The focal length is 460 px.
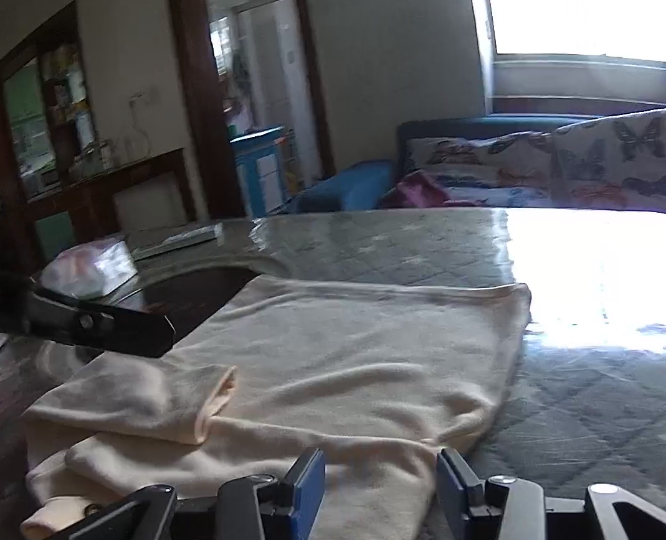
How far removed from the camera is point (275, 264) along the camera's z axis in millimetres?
562

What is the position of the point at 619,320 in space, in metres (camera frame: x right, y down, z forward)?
(0.224, 0.032, 0.312)

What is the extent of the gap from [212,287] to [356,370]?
0.290 meters

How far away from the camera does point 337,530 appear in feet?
0.572

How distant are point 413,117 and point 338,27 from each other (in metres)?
0.575

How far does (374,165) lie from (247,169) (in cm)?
161.0

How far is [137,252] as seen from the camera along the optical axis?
0.730m

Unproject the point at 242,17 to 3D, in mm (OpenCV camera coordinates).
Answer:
(-897, -2443, 3887)

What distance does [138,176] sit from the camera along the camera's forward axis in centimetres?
233.9

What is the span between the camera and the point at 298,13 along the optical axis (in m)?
2.043

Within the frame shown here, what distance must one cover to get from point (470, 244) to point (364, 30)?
5.943 ft

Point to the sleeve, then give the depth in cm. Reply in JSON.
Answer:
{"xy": [147, 395], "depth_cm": 28.4}

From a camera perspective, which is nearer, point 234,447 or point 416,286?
point 234,447

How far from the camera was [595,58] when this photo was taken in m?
2.150

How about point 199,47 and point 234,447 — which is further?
point 199,47

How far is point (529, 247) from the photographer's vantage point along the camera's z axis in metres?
0.479

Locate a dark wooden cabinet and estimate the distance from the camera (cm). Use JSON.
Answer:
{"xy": [61, 153], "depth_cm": 309.4}

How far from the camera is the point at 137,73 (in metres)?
2.467
